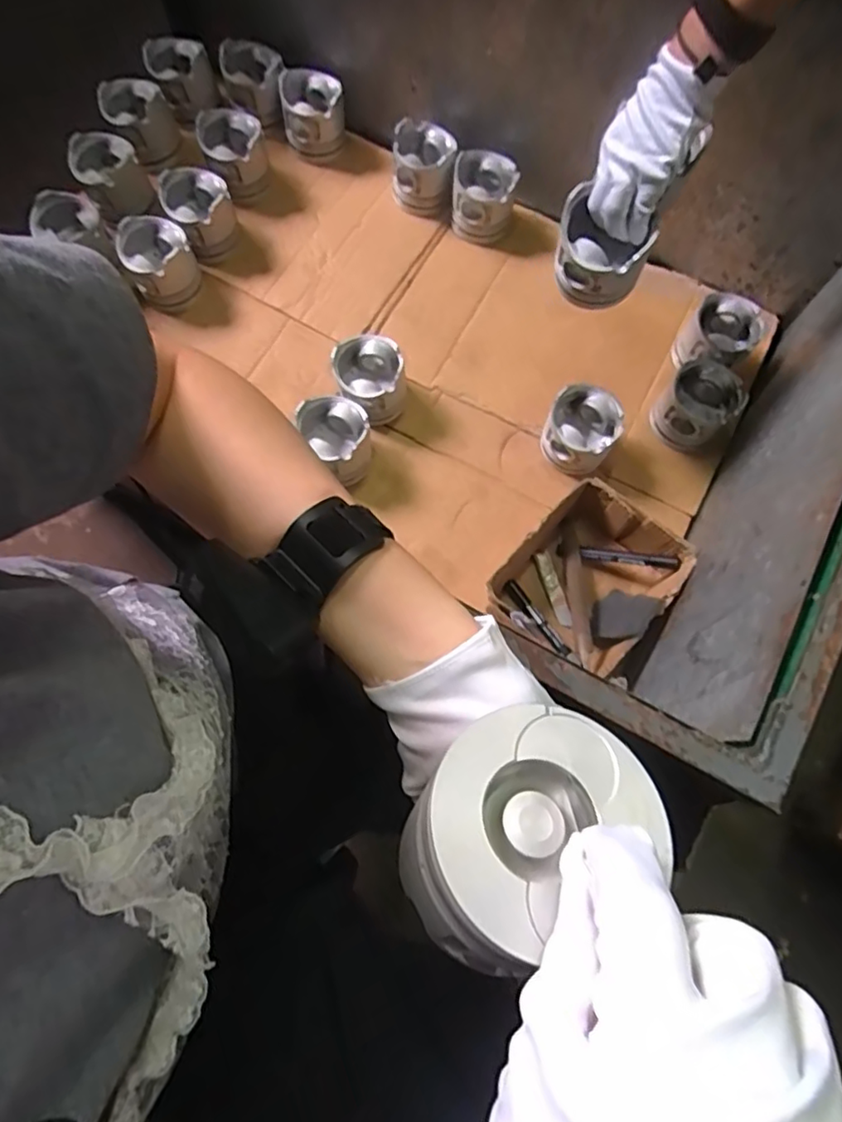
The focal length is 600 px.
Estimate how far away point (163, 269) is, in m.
0.814
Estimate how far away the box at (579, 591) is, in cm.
75.1
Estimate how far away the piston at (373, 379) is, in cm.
82.6
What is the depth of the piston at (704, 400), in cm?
81.4
